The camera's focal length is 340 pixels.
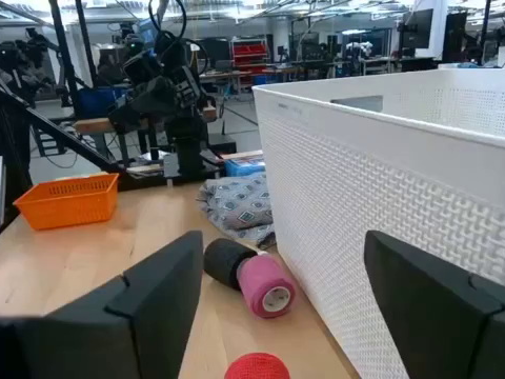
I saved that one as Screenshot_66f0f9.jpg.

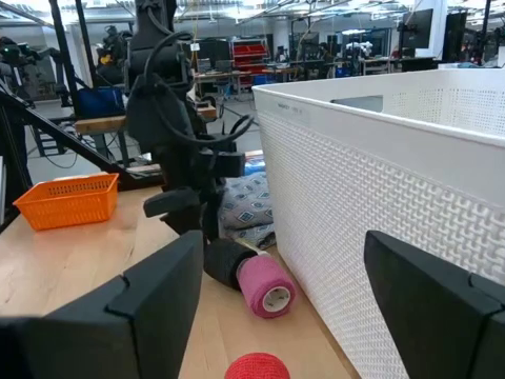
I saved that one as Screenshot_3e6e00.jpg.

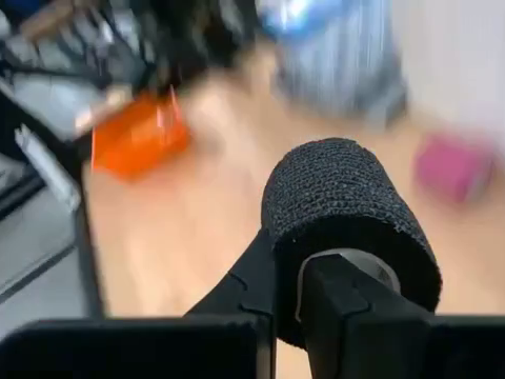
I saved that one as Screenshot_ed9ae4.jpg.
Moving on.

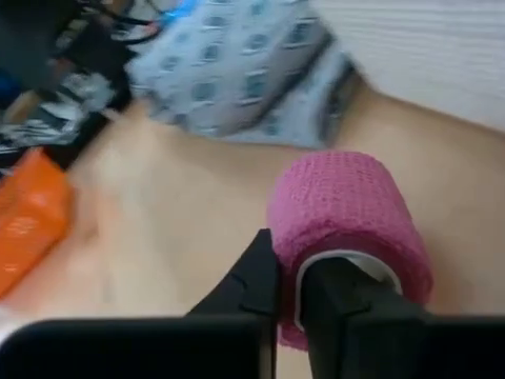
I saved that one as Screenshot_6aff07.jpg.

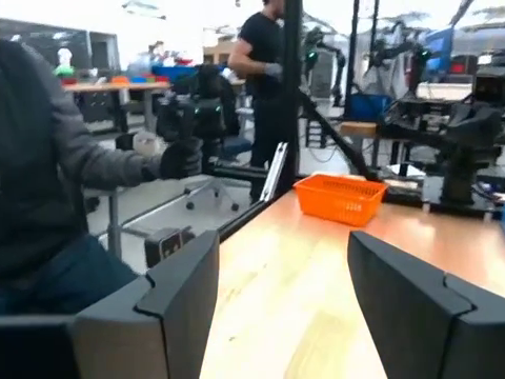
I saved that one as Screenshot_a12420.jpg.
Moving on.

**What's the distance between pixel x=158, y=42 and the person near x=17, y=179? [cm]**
446.7cm

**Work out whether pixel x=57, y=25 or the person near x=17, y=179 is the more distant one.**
Pixel x=57, y=25

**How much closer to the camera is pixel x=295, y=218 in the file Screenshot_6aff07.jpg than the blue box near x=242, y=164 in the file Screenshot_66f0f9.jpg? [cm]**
62.5cm

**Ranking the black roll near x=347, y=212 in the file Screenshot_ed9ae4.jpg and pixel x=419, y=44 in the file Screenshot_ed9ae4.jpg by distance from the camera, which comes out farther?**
Pixel x=419, y=44 in the file Screenshot_ed9ae4.jpg

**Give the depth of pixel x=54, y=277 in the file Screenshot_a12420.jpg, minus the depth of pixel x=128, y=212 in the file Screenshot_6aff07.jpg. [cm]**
47.9cm

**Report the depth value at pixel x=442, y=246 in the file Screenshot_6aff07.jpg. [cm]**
12.1cm

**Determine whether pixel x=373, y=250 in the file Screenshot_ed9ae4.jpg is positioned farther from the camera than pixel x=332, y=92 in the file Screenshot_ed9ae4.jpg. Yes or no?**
No

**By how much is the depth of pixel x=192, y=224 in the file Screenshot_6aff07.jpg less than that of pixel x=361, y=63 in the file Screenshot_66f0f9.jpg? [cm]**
408.8cm

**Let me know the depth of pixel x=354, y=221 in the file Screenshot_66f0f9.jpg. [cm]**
22.2cm

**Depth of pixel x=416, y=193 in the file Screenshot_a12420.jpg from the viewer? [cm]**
71.6cm

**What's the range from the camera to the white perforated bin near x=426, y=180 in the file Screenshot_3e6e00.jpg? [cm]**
14.7cm

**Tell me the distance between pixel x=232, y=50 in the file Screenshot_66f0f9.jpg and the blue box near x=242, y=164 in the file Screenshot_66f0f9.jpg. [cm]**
424.8cm

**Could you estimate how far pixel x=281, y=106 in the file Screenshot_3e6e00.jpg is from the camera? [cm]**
31.3cm

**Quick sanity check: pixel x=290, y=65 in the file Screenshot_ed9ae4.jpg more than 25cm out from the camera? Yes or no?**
Yes

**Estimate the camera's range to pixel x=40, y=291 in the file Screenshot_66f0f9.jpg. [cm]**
42.2cm

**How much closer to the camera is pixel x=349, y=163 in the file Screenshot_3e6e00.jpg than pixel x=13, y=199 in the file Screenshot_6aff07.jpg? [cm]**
19.1cm

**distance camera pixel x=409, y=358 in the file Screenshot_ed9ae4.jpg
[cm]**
4.2cm

